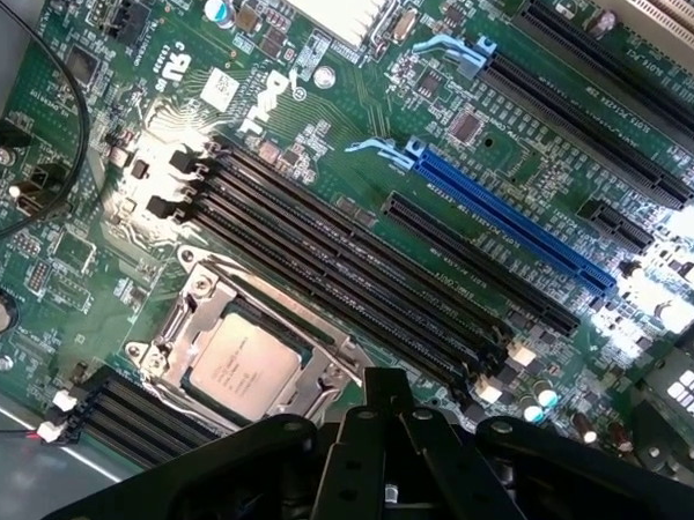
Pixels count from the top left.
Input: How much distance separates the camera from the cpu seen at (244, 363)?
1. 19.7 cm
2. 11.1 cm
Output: 1. 19.7 cm
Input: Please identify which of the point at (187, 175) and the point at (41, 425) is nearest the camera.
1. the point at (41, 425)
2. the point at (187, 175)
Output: 2. the point at (187, 175)
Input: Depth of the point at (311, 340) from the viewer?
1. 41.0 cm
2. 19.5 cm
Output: 2. 19.5 cm
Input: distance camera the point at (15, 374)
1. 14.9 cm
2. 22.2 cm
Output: 2. 22.2 cm
